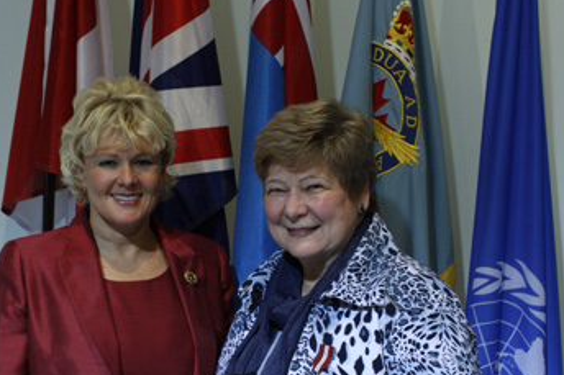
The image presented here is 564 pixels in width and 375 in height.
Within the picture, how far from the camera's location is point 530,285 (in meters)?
2.15

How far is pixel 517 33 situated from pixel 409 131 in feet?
1.19

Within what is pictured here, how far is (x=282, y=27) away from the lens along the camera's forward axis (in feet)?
7.57

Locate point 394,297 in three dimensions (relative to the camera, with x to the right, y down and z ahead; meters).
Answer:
(0.19, 0.19, 1.44)

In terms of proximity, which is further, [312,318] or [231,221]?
[231,221]

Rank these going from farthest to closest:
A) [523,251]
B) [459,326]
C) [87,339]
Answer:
[523,251], [87,339], [459,326]

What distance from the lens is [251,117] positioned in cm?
229

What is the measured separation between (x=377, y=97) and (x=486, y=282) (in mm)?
545

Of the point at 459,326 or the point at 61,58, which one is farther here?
the point at 61,58

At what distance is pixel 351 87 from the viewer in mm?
2209

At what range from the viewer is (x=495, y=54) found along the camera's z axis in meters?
2.20

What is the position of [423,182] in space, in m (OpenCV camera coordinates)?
(0.36, -0.01, 2.18)

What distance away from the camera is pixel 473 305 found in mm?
2179

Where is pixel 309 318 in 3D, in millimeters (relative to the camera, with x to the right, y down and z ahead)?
(48, 235, 1520)

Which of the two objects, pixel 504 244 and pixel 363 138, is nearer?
pixel 363 138

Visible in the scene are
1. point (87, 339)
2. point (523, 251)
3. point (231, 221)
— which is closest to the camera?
point (87, 339)

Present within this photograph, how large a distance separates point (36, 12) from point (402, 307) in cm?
146

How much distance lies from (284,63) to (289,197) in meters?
0.84

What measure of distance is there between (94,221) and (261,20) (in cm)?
77

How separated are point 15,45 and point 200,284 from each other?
1.20 meters

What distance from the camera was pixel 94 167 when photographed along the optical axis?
1769 mm

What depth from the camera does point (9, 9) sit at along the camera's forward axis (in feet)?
8.68

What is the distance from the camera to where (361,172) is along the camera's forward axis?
1560 mm
